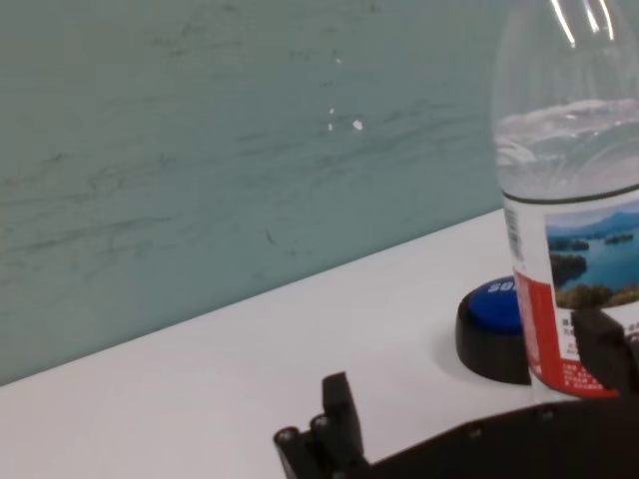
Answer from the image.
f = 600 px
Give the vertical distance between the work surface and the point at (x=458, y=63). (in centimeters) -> 15.2 cm
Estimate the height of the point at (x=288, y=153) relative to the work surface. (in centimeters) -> 11.7 cm
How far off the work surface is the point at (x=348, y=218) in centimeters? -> 4.2 cm
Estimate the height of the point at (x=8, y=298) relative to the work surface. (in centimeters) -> 6.8 cm
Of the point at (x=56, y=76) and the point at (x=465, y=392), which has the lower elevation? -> The point at (x=465, y=392)
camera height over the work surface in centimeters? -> 20.7 cm
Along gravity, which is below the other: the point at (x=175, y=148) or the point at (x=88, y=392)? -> The point at (x=88, y=392)
